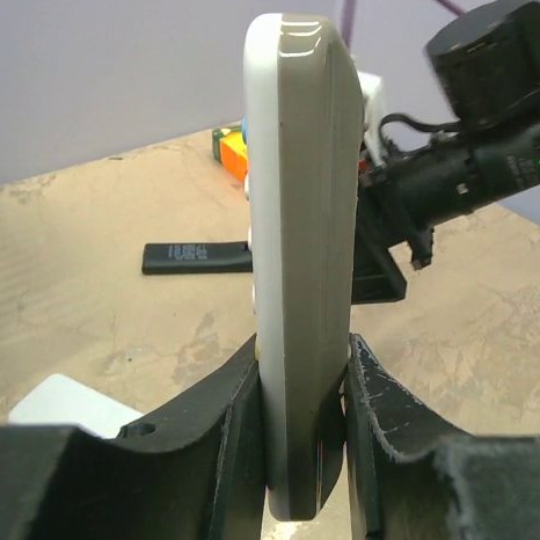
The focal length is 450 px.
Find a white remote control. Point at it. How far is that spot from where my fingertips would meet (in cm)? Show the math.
Where the fingertips would meet: pixel (310, 340), depth ≈ 14.8 cm
White remote control: pixel (303, 90), depth ≈ 7.3 cm
Ahead = object depth − fingertip depth = 7.3 − 14.8 = -7.5 cm
Right of the fingertips ≈ 0.3 cm
Down from the fingertips ≈ -5.3 cm
Distance = √(ahead² + right² + down²) = √((-7.5)² + 0.3² + (-5.3)²) = 9.2 cm
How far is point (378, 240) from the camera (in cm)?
31.9
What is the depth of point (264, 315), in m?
0.094
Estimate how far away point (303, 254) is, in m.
0.087
